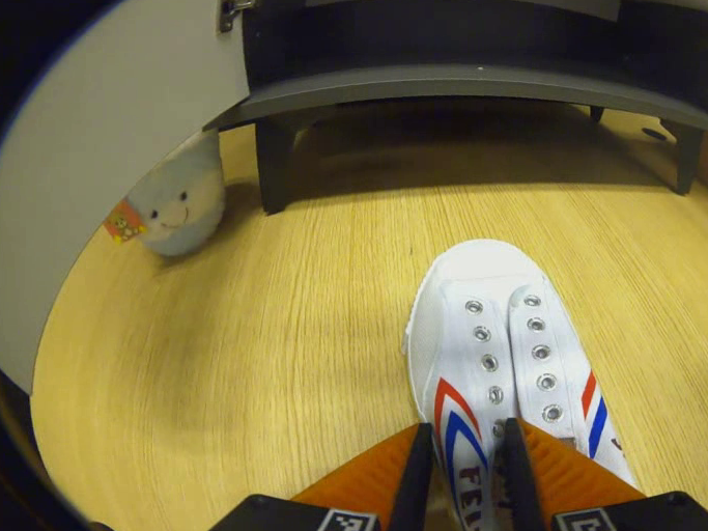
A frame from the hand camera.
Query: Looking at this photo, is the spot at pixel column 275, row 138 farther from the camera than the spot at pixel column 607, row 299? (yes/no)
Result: yes
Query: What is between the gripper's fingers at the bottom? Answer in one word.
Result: Shoe
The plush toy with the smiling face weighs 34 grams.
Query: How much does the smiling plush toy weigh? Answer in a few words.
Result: 34 grams
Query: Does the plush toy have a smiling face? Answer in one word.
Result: Yes
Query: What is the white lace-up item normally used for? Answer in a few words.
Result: Wearing on the foot
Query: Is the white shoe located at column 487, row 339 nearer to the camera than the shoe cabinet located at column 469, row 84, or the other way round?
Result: Looks like the white shoe.
